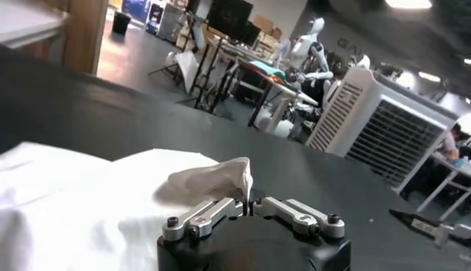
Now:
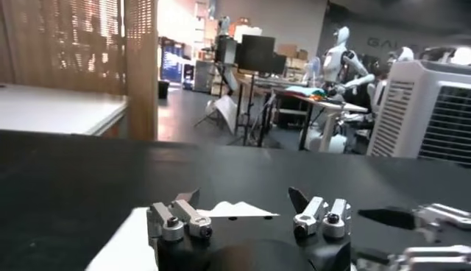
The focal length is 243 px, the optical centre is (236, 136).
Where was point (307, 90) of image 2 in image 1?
[270, 69]
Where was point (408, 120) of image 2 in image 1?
[348, 122]
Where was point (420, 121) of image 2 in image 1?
[357, 125]
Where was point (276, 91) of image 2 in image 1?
[240, 61]
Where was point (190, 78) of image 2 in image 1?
[157, 21]
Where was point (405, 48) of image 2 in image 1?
[365, 57]
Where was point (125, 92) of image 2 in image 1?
[67, 8]
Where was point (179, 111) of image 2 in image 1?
[136, 54]
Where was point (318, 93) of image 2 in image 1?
[279, 75]
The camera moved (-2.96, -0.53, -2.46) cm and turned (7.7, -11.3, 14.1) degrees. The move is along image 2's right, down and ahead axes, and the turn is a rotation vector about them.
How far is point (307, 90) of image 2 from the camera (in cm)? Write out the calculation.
Same point in image 1: (270, 69)
Lens distortion: small
Corrected for the turn = (270, 69) rotated by (-7.7, 11.3, -14.1) degrees = (305, 89)
Shift in x = 305 - 307 = -2 px, too small to triangulate
Depth ≈ 202.8 cm
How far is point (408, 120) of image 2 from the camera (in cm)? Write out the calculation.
Same point in image 1: (348, 122)
Lens distortion: small
Corrected for the turn = (348, 122) rotated by (-7.7, 11.3, -14.1) degrees = (408, 118)
Shift in y = 118 - 120 = -2 px, too small to triangulate
Depth ≈ 127.9 cm
